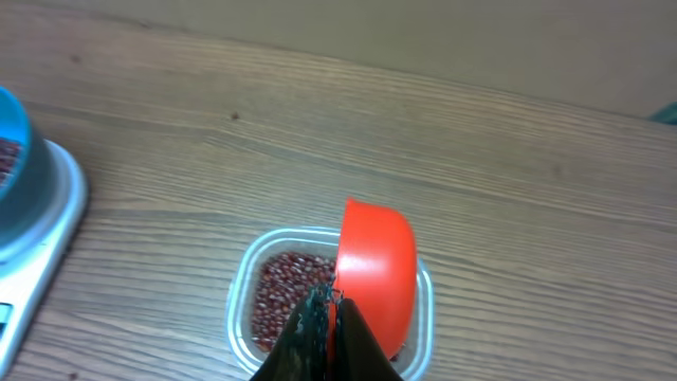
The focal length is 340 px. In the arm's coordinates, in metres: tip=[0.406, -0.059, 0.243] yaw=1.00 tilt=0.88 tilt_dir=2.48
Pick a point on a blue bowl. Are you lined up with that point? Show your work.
Blue bowl: pixel (26, 188)
Spot straight below the gripper: (306, 342)
Gap right in the picture: about -0.230 m
Gap up in the picture: about 0.107 m
Picture right, in the arm's axes = (cos(yaw), sin(yaw)) = (cos(1.00), sin(1.00)) = (0.540, 0.841)
Picture up, in the arm's axes = (-sin(yaw), cos(yaw)) = (-0.841, 0.540)
Move = gap right * picture right + gap up * picture up = -0.230 * (0.540, 0.841) + 0.107 * (-0.841, 0.540) = (-0.214, -0.136) m
New position = tip + move = (0.406, -0.059) + (-0.214, -0.136) = (0.192, -0.195) m
Length of the move = sqrt((-0.214)^2 + (-0.136)^2) = 0.254 m
Lined up (within 0.02 m)? 0.254 >= 0.02, so no
